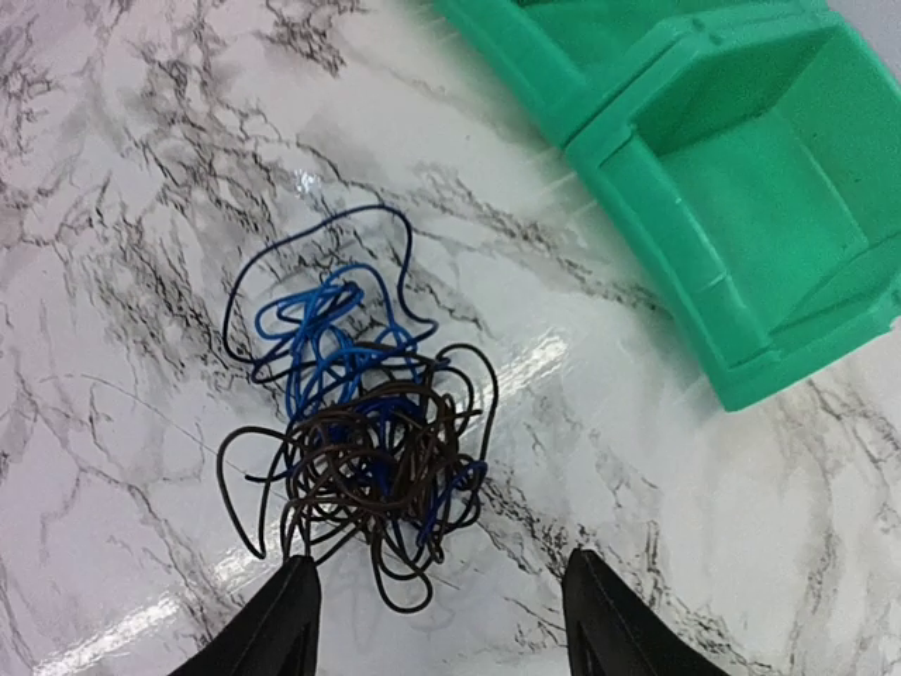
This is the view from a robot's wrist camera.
<question>From the camera, how far is the green three-compartment bin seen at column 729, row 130?</question>
<answer>around 0.215 meters</answer>
<question>For the next grasp on the green three-compartment bin, shift left or shift right?</question>
<answer>right</answer>
